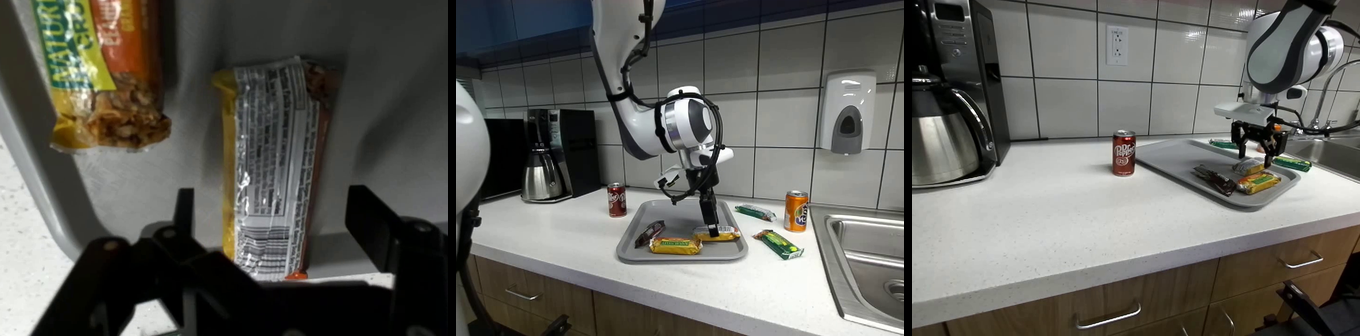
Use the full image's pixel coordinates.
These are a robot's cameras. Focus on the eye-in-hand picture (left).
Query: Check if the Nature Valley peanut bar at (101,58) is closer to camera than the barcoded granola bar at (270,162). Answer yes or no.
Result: yes
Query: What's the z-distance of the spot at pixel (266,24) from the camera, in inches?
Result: about 5.8 inches
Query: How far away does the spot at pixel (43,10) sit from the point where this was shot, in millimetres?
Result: about 115 millimetres
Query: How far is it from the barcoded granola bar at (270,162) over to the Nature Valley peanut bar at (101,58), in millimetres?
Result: about 78 millimetres
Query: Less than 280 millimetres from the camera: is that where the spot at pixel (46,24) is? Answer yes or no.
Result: yes
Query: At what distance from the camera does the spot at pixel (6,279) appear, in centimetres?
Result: about 22.5 centimetres
